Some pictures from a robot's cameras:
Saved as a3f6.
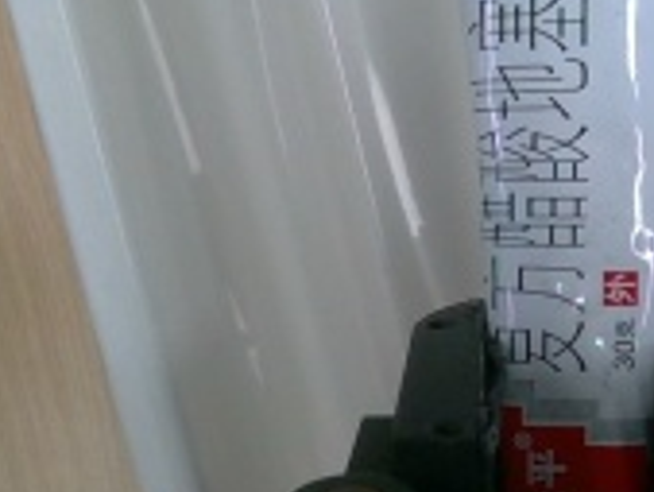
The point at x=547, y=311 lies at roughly 8.8 cm from the camera.
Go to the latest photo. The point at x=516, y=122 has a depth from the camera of 8.5 cm.
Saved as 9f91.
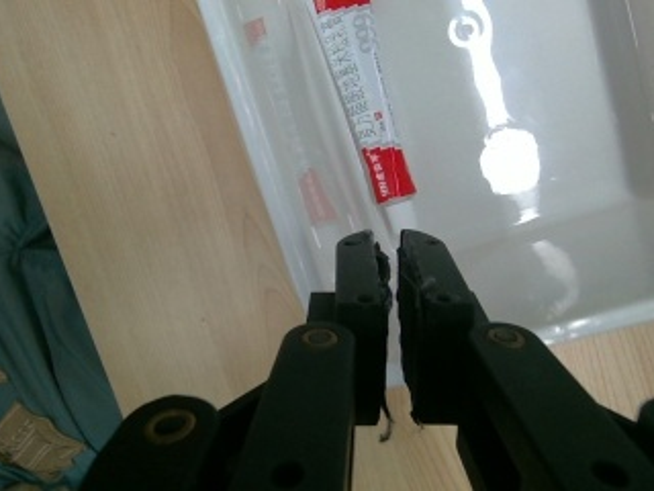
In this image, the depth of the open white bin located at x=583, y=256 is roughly 23.0 cm.
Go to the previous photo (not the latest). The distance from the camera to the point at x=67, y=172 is 24.6 cm.
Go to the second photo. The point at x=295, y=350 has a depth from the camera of 7.1 cm.
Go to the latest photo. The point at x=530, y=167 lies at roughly 22.8 cm from the camera.
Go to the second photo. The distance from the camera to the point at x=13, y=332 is 38.1 cm.
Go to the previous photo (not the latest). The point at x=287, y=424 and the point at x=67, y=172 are 8.9 cm apart.
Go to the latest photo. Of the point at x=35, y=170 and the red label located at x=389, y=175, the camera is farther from the point at x=35, y=170.
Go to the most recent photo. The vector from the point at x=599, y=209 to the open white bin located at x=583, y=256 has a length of 2.6 cm.
